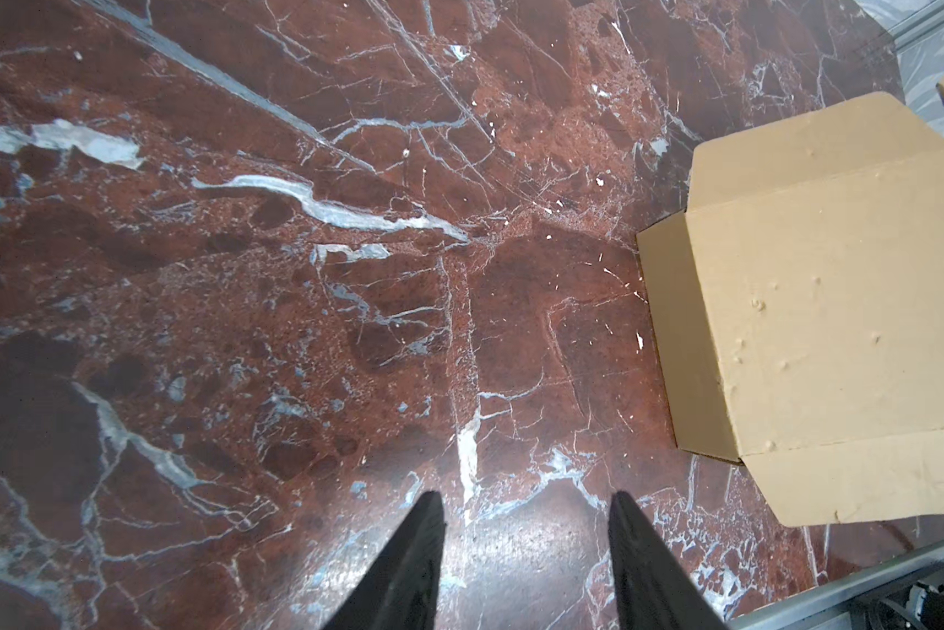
<question>Give the depth of the cardboard @ (850,273) relative to the camera. In meters, please. Round it. Tell me briefly.</question>
<answer>Maybe 0.19 m.</answer>
<question>What lateral offset separates the cardboard @ (850,273) from the gripper's fingertips? In meters, please. Round it. Tell me briefly.</question>
<answer>Around 0.17 m right.</answer>
